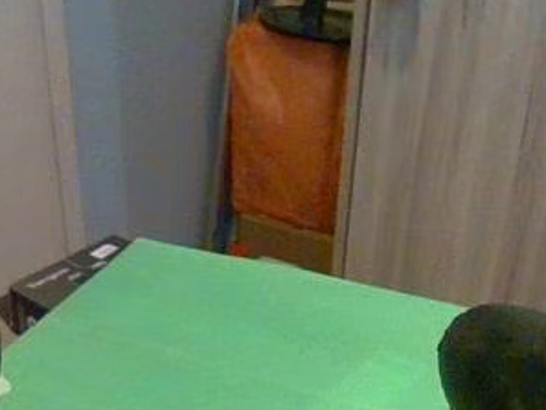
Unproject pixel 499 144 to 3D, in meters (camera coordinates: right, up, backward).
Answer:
(0.263, 0.069, -0.934)

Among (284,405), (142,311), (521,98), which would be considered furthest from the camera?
(521,98)

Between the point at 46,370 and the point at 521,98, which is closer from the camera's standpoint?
the point at 46,370

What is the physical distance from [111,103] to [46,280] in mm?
451

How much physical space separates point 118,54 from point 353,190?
1.201 feet

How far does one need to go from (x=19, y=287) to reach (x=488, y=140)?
1.920 feet

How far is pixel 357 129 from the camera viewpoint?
1.000 meters

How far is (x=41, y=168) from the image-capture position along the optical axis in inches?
37.22

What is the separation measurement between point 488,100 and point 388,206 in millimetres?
180

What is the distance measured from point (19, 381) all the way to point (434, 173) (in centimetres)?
62.6

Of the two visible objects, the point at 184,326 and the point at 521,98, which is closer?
the point at 184,326

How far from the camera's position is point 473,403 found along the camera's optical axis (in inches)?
3.84

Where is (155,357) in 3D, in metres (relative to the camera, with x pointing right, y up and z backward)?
(-0.083, -0.109, -0.523)

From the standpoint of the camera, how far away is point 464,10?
91.3cm

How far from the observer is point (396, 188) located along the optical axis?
1.000 metres

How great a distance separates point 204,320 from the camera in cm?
57.0

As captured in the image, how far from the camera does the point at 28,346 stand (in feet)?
1.760

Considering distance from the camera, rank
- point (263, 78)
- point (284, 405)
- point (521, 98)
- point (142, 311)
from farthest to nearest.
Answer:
point (263, 78), point (521, 98), point (142, 311), point (284, 405)

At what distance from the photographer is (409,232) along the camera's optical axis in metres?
1.009

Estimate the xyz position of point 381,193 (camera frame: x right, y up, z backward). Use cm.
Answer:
(13.9, 1.2, -101.0)

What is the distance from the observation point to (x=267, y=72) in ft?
3.664

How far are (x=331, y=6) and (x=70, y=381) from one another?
2.450 feet

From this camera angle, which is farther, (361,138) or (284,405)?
(361,138)
